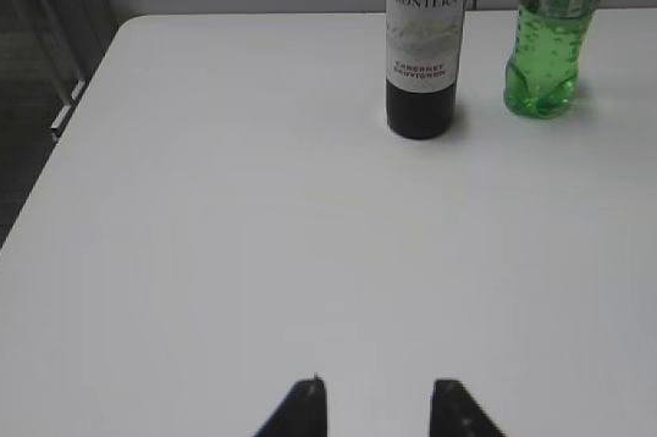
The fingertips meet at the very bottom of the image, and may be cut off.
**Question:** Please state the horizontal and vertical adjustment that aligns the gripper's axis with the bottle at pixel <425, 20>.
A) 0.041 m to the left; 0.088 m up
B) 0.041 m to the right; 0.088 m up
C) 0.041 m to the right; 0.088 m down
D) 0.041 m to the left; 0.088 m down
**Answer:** B) 0.041 m to the right; 0.088 m up

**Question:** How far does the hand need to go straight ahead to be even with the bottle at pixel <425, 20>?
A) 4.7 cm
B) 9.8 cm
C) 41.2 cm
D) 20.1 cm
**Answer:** C) 41.2 cm

